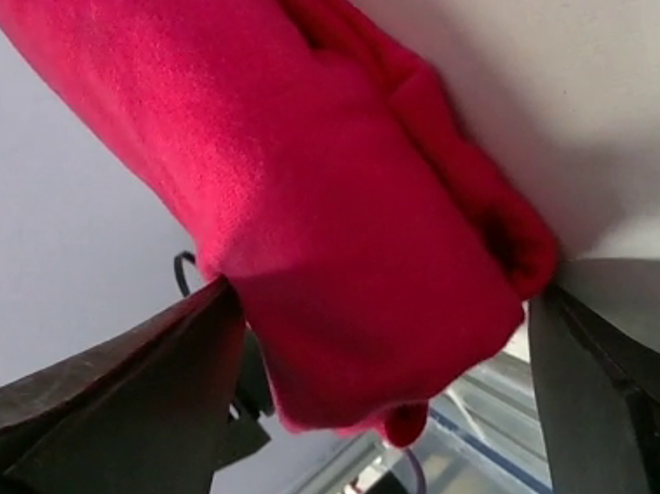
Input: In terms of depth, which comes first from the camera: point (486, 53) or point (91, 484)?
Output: Point (91, 484)
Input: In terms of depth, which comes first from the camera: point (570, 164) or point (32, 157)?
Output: Point (570, 164)
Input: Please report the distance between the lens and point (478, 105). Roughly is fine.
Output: 12cm
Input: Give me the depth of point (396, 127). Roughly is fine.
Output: 12cm
